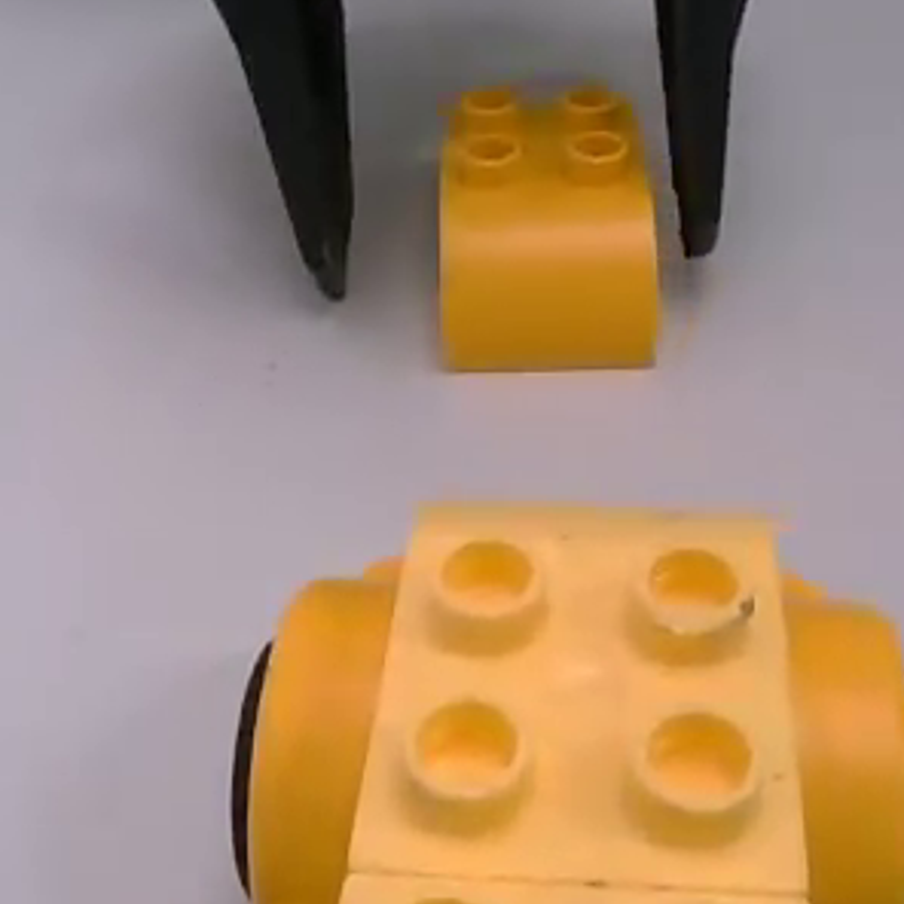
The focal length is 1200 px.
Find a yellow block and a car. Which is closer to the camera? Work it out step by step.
Yellow block: at (548, 276), depth ≈ 17.4 cm
Car: at (587, 734), depth ≈ 8.7 cm
Depths: 8.7 < 17.4
Closer to the camera: car
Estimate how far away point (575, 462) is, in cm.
16.7
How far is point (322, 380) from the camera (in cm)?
18.0
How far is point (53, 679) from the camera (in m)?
0.14
